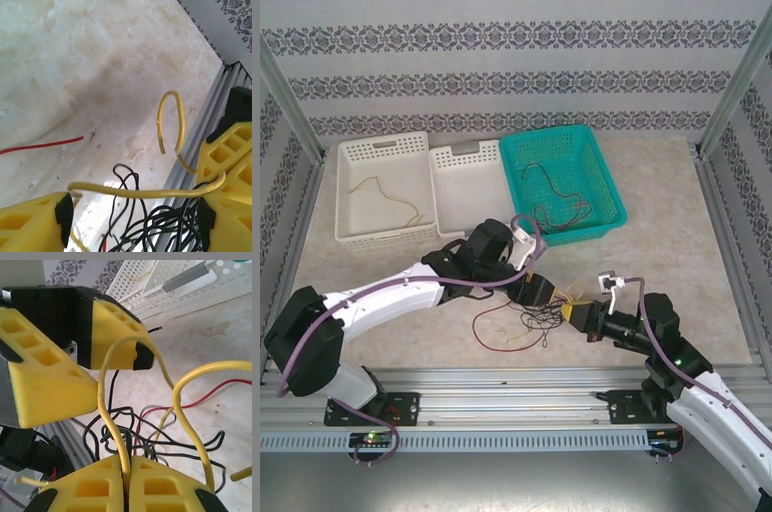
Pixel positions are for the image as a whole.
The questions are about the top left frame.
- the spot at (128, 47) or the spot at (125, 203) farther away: The spot at (128, 47)
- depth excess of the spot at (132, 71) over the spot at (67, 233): 23.8 centimeters
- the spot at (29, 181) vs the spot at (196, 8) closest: The spot at (29, 181)
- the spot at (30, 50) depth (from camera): 24.8 centimeters
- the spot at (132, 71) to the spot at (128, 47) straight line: 4.4 centimeters
